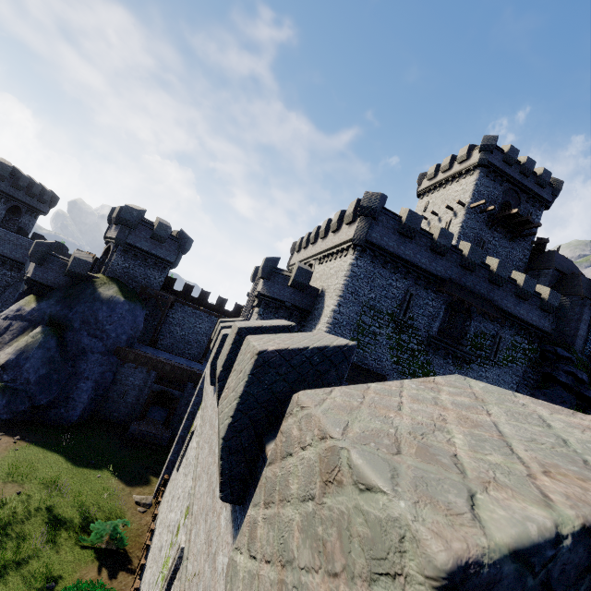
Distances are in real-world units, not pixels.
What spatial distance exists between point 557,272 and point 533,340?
32.9ft

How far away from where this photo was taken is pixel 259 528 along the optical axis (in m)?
1.63

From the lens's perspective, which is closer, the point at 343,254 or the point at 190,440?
the point at 190,440

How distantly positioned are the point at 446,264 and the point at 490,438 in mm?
24355

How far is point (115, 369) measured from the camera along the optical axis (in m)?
24.0

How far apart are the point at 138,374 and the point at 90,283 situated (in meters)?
8.96

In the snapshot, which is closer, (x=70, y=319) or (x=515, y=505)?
(x=515, y=505)

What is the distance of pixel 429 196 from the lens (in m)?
38.4

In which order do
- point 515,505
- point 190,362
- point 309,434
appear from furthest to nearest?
point 190,362 → point 309,434 → point 515,505

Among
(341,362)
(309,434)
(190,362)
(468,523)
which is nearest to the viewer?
(468,523)

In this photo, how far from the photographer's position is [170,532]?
10.3 meters

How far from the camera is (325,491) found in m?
1.21

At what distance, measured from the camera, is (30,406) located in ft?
66.0

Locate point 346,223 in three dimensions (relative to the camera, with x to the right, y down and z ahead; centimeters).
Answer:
(411, -574, 2369)

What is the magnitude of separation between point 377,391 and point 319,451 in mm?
704

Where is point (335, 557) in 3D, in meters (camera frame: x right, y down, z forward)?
(0.14, 0.90, 1.01)

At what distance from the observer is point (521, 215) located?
29.8 metres

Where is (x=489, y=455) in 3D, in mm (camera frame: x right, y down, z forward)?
(749, 617, 1139)

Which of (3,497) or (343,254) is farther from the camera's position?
(343,254)

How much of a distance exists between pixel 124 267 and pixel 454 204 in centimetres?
3505

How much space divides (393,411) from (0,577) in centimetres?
1787

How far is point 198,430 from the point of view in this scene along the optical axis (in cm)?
1426

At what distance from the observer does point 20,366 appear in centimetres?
2005
